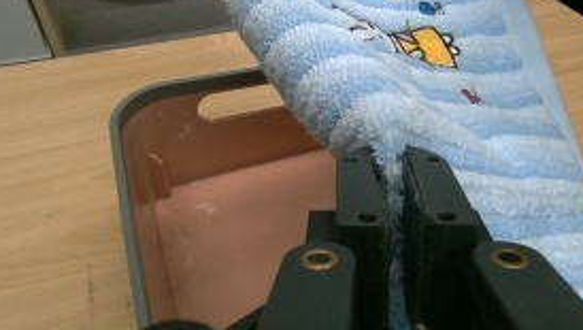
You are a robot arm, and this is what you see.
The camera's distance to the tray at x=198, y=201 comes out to 35.7 centimeters.
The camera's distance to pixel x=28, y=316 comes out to 29.6 centimeters.
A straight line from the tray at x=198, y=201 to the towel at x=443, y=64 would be 23.6 centimeters long.
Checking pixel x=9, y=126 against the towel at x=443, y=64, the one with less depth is the towel at x=443, y=64.
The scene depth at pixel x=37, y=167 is 38.4 centimeters.
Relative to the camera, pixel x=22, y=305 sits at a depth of 30.1 centimeters.
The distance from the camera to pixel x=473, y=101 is 16.2 centimeters.
